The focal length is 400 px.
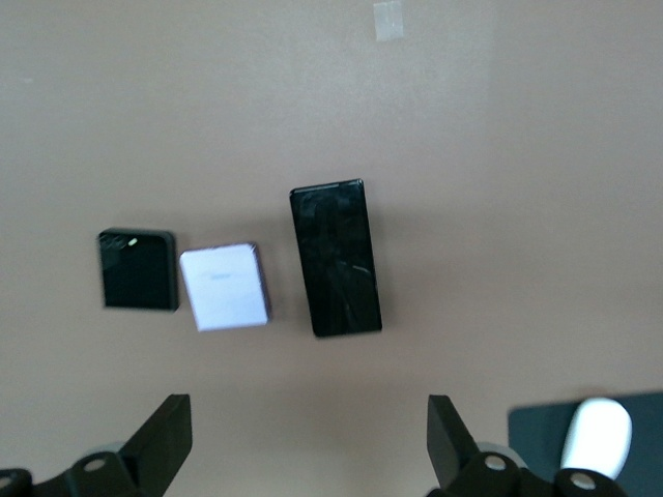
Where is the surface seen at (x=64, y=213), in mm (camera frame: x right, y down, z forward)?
(-271, -39, 400)

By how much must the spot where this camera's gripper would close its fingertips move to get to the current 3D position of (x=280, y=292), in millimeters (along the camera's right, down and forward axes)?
(-47, -21, 257)

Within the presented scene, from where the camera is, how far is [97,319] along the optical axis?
16.94 inches

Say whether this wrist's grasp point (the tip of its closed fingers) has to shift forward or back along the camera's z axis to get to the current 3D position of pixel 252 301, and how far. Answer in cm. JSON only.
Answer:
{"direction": "forward", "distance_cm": 24.1}

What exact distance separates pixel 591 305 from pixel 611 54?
0.791 ft

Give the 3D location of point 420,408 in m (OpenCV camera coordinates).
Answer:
(0.097, 0.176, 0.454)

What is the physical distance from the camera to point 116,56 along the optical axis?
0.358 m

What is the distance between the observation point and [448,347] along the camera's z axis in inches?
17.04

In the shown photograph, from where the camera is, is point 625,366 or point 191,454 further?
point 191,454

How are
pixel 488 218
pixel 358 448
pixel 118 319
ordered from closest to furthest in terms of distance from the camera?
pixel 488 218 → pixel 118 319 → pixel 358 448

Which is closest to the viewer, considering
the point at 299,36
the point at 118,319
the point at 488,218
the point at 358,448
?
the point at 299,36

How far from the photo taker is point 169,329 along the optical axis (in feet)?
1.422

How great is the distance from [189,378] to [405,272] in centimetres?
26.7

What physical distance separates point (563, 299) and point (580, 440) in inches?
6.65

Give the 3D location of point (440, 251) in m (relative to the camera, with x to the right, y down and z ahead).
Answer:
(0.107, -0.002, 0.404)

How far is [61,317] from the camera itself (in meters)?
0.429

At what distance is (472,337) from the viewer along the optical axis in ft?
1.407

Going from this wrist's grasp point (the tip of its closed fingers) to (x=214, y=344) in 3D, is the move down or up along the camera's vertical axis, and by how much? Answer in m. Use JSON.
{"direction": "down", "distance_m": 0.037}

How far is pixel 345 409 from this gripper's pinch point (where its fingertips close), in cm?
31.4

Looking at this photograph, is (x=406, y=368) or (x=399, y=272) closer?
(x=399, y=272)

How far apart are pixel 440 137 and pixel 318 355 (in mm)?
258

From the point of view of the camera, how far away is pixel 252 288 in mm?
402

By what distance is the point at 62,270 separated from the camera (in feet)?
1.364

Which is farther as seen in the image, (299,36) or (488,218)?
(488,218)

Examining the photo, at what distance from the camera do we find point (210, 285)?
401 mm

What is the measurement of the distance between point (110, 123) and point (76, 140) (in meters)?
0.038

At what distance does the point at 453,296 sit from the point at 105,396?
40.5 cm
